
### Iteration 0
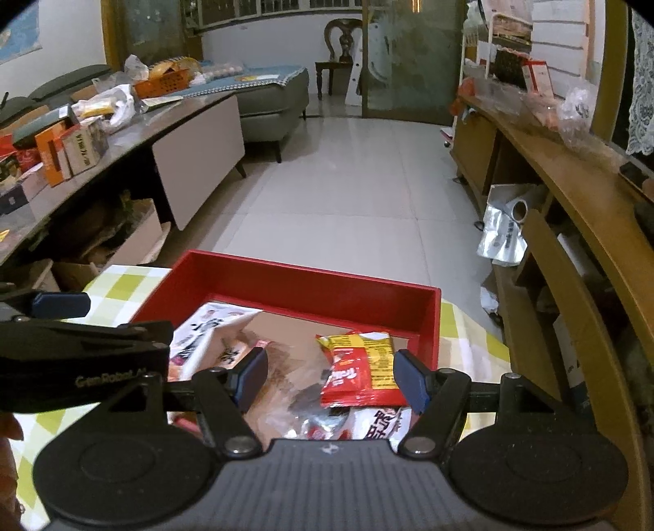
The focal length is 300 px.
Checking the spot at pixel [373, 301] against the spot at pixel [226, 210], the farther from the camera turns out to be the spot at pixel [226, 210].
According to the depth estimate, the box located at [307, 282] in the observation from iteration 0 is 12 in from the camera.

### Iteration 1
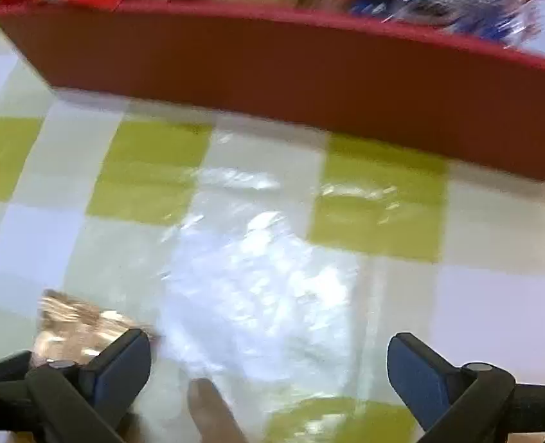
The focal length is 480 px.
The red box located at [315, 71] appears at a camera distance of 7 in.
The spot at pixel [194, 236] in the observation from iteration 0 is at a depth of 37 in.
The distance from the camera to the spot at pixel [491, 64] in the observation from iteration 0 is 33 in.
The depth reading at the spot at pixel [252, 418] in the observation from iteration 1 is 7 in.
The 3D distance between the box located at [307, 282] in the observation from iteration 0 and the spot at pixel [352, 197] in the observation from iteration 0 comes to 33 in.
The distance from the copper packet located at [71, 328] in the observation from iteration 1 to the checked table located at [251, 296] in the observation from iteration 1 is 3 in.
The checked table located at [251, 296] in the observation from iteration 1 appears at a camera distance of 7 in.
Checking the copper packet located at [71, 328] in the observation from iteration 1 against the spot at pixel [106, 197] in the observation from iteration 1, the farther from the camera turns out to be the spot at pixel [106, 197] in the observation from iteration 1.
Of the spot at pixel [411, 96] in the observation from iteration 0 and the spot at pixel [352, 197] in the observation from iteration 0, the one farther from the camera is the spot at pixel [411, 96] in the observation from iteration 0.
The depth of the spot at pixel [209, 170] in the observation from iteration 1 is 9 in.
